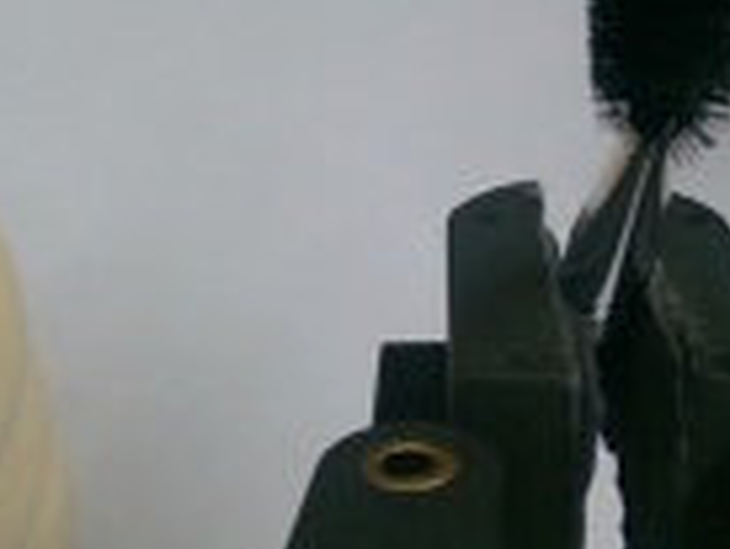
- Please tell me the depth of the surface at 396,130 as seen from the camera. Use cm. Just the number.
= 35.3
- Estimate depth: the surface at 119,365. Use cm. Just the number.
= 29.9
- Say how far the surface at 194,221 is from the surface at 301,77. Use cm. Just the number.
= 6.5
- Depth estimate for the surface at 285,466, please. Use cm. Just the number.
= 28.7
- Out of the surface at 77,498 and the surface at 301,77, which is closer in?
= surface at 77,498
